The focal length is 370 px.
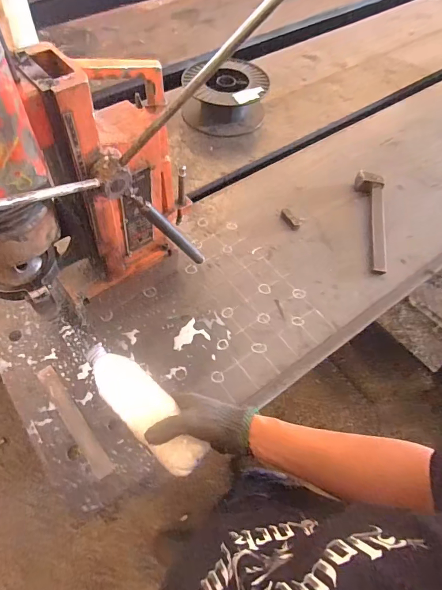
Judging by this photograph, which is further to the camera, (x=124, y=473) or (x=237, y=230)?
(x=237, y=230)

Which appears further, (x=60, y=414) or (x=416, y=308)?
(x=416, y=308)

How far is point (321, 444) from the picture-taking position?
44.9 cm

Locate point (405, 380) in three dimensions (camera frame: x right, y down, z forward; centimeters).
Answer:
(67.7, 32.0, 146.6)

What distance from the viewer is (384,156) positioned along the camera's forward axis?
111.3 cm

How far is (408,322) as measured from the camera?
130.1 cm

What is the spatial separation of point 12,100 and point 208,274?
54.1 cm

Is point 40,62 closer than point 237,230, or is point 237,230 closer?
point 40,62

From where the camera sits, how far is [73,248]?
0.611 meters

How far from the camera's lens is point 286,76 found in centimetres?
138.0

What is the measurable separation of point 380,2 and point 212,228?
1762 mm

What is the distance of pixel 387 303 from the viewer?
1366mm

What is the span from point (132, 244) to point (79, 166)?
231 millimetres

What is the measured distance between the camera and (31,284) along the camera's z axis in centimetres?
58.3

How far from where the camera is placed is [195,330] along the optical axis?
771 mm

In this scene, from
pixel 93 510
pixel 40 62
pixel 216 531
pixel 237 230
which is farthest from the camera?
pixel 216 531

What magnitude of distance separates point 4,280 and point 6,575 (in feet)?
3.646

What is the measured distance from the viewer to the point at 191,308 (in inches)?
31.24

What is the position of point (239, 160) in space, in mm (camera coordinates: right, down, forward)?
(46, -385, 1066)

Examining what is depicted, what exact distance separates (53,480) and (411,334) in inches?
44.95

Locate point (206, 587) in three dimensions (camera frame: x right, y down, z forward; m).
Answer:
(-0.016, 0.280, 0.357)

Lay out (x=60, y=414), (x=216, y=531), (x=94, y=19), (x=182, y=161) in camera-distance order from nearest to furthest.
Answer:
1. (x=60, y=414)
2. (x=182, y=161)
3. (x=216, y=531)
4. (x=94, y=19)

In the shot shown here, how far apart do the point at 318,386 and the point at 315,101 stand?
1.011 meters
